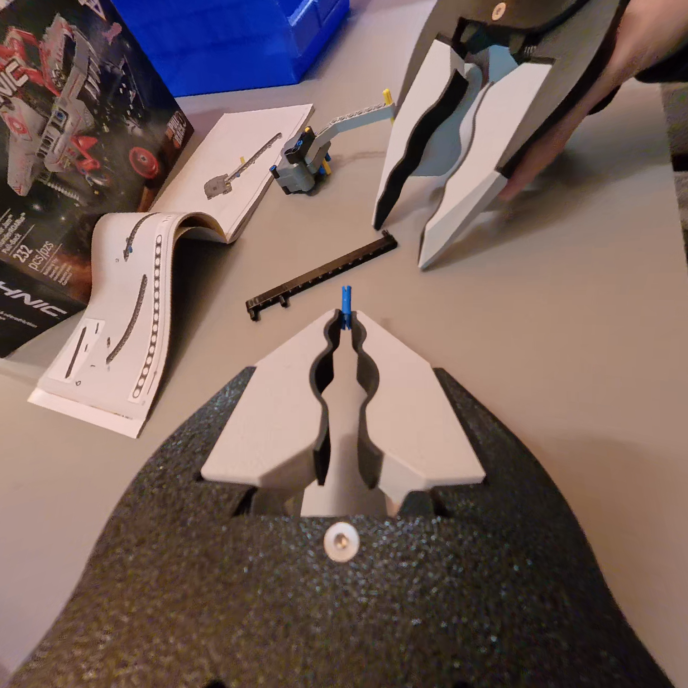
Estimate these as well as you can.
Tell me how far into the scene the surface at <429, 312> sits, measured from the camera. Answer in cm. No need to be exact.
about 18 cm
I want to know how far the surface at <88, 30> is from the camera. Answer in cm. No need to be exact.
about 25 cm
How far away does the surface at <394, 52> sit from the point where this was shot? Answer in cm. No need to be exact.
about 33 cm
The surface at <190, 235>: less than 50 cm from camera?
yep
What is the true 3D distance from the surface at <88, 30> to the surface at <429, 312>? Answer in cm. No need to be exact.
about 38 cm
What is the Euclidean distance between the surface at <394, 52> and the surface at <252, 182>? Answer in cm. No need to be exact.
about 23 cm
